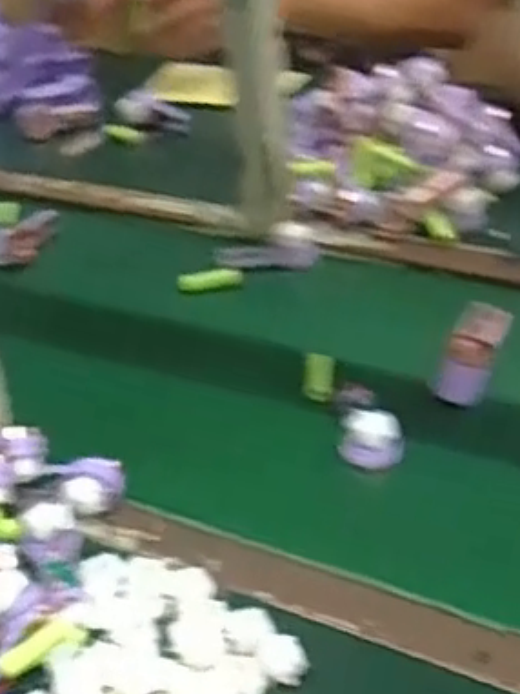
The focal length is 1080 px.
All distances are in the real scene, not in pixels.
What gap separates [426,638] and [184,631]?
0.153 metres

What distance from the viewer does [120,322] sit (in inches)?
46.50

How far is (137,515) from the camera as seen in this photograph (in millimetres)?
801

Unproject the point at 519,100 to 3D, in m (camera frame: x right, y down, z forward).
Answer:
(0.274, -0.256, 1.238)

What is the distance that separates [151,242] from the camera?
117.9cm

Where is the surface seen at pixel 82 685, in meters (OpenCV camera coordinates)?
(-0.108, 0.205, 0.633)

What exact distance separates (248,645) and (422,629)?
4.51 inches

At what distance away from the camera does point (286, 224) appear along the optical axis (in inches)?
44.02

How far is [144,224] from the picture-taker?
1180 millimetres

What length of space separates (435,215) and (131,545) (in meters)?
0.474

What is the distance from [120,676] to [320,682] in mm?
123

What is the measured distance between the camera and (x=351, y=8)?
155.0 cm

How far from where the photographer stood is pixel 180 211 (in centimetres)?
118.4

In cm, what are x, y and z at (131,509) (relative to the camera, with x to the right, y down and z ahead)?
(-9.6, 12.2, 80.3)

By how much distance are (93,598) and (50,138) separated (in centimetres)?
84.2

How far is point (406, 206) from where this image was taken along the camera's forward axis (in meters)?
1.090

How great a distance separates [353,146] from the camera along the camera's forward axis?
114.5 centimetres

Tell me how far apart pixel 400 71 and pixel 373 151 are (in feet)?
0.413
